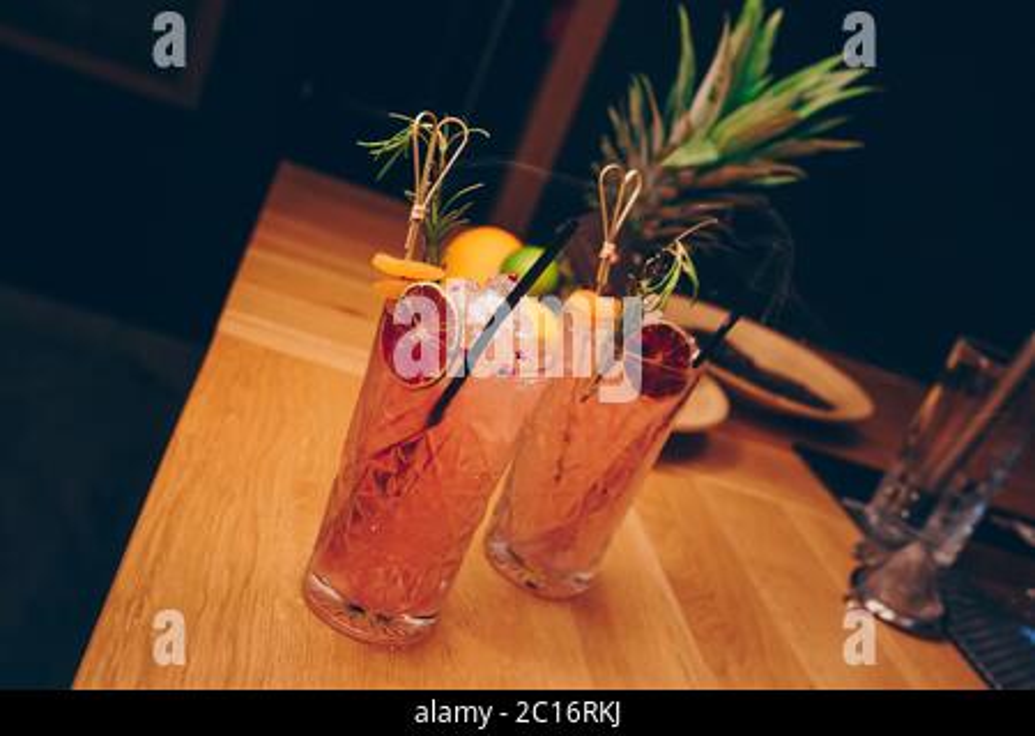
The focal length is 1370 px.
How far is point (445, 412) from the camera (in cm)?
64.5
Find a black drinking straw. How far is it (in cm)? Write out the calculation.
Position in the image: (502, 316)
Edge pixels: (428, 426), (573, 219)
Size in the image = sqrt((573 - 428)^2 + (426 - 219)^2) = 253 px
True size ≈ 11.0 cm
Distance from the camera = focal length * true size / size in the image = 1370 * 11.0 / 253 = 59.6 cm
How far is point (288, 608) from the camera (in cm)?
68.4
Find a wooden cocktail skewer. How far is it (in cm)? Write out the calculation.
Position in the image: (431, 166)
Edge pixels: (405, 258), (445, 118)
Size in the image = sqrt((445 - 405)^2 + (258 - 118)^2) = 146 px
True size ≈ 6.7 cm
Distance from the camera = focal length * true size / size in the image = 1370 * 6.7 / 146 = 62.9 cm
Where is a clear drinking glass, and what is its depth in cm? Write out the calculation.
Position in the image: (410, 495)
Edge pixels: (353, 635), (472, 378)
Size in the image = sqrt((472 - 353)^2 + (635 - 378)^2) = 283 px
True size ≈ 13.8 cm
Distance from the camera = focal length * true size / size in the image = 1370 * 13.8 / 283 = 66.8 cm
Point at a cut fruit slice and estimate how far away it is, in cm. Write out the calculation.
Position in the image: (419, 334)
Edge pixels: (415, 387), (426, 284)
Size in the image = sqrt((426 - 415)^2 + (387 - 284)^2) = 104 px
True size ≈ 4.8 cm
Distance from the camera = focal length * true size / size in the image = 1370 * 4.8 / 104 = 63.2 cm
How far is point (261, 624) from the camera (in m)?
0.667
